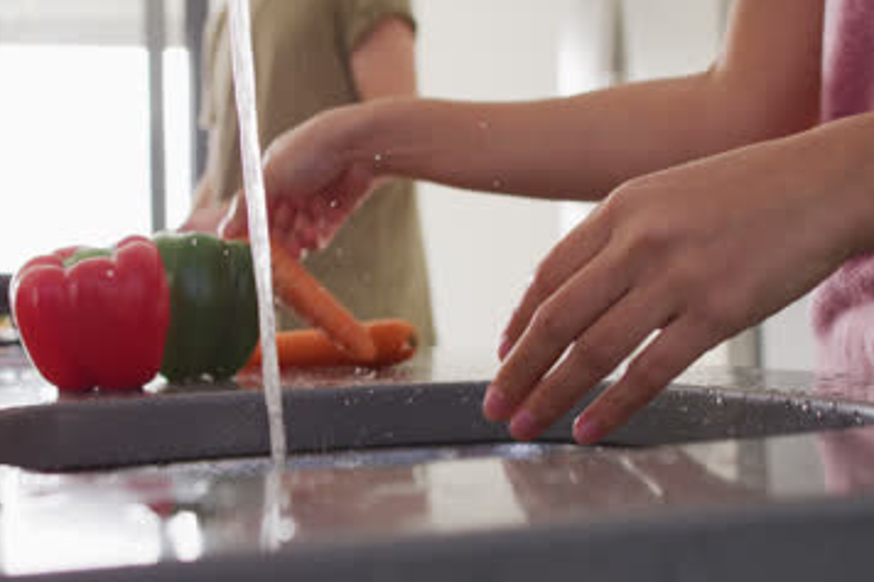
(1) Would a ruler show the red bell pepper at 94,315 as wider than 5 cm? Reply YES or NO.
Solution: YES
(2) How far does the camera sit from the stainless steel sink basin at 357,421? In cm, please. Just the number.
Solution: 93.1
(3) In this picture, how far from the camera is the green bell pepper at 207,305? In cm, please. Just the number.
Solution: 104.2
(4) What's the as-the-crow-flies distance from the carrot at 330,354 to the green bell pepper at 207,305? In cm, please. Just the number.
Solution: 9.8
